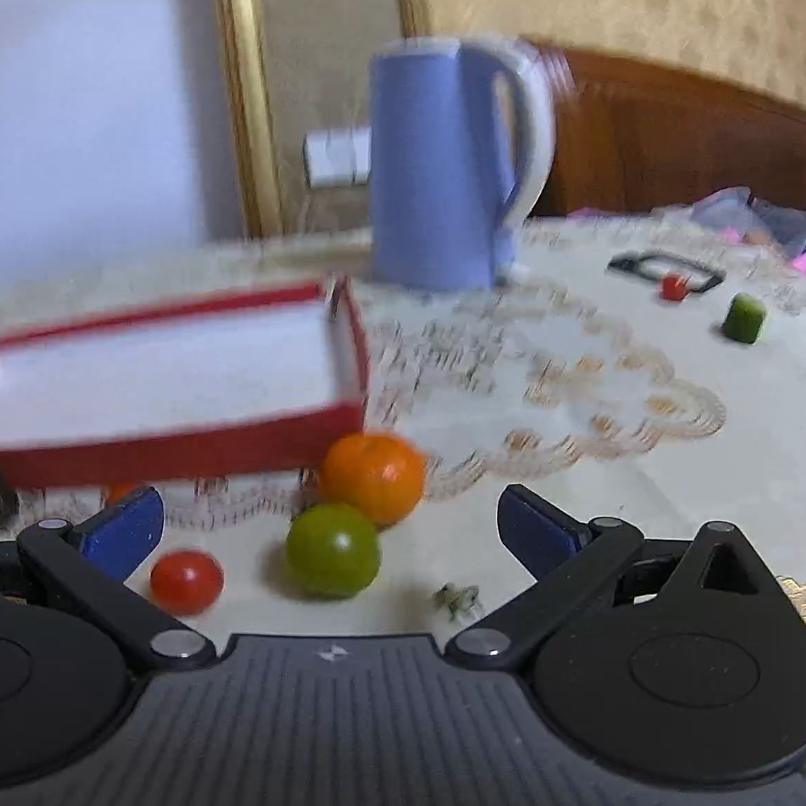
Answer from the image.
For the log: distance between the red tray at pixel [242, 381] and the orange at pixel [370, 472]? Measure in mm. Leave out the unit.

157

How wide is the green tomato at pixel [331, 547] where the fingers would close on it? Measure in mm. Leave out the unit.

33

What is the direct line distance between the green tomato at pixel [331, 547] and the blue kettle at pixel [447, 180]? Measure in mm. Leave out the unit.

349

